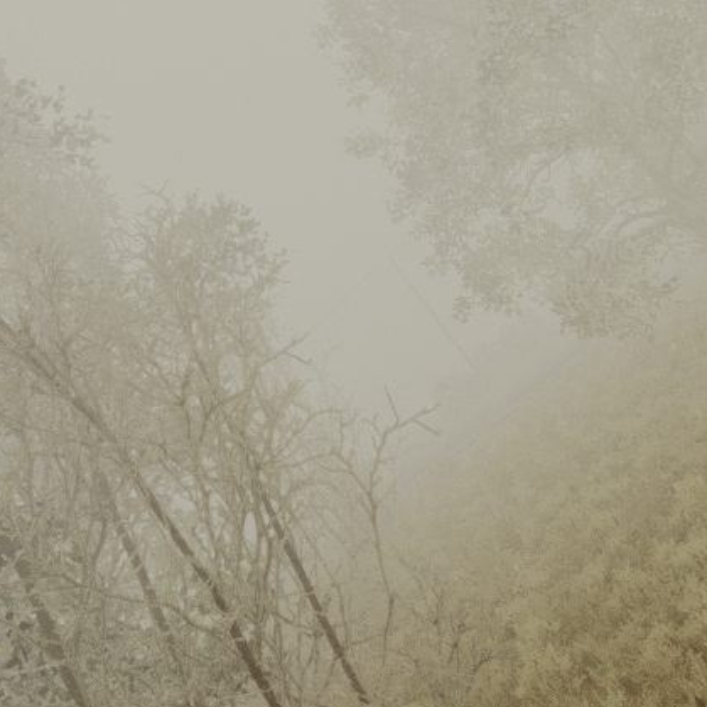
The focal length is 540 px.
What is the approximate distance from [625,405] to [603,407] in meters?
0.49

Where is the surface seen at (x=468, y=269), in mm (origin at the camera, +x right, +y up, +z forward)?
(3658, 2649, 16272)

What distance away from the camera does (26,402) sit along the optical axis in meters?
5.85

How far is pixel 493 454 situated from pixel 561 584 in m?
9.38

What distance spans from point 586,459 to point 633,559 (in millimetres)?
4971

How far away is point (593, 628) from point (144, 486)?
5199mm

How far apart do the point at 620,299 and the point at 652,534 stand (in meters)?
7.87

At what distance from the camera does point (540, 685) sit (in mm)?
5889

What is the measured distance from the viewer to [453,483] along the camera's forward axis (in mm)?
18010

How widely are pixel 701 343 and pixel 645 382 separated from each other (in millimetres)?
1621

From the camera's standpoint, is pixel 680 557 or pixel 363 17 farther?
pixel 363 17

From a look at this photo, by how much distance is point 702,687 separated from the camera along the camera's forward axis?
175 inches

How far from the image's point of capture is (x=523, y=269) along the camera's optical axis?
15.2 metres

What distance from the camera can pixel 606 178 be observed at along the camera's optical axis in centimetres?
1840

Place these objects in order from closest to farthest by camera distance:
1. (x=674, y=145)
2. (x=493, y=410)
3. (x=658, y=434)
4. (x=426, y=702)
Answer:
(x=426, y=702)
(x=658, y=434)
(x=674, y=145)
(x=493, y=410)

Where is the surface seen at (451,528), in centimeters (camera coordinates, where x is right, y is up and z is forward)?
(265, -449, 1411)

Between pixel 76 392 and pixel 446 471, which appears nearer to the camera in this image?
pixel 76 392

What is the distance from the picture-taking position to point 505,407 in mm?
23971

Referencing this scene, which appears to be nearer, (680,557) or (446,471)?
(680,557)

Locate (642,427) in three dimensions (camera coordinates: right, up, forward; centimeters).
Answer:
(566, -144, 997)

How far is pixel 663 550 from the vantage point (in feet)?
20.9

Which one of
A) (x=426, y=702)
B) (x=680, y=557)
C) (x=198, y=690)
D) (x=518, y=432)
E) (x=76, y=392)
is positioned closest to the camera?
(x=198, y=690)
